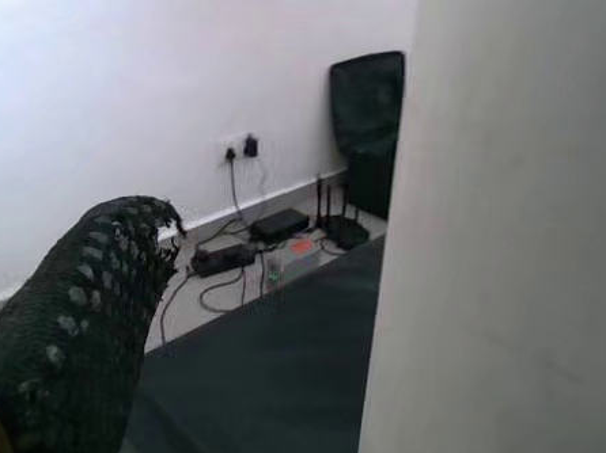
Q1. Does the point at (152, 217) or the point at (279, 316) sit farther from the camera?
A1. the point at (279, 316)

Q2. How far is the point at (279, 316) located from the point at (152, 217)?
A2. 11.4 inches

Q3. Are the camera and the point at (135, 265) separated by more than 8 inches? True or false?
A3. false

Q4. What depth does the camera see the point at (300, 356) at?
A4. 13.8 inches

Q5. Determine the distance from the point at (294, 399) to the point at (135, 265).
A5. 10.0 inches

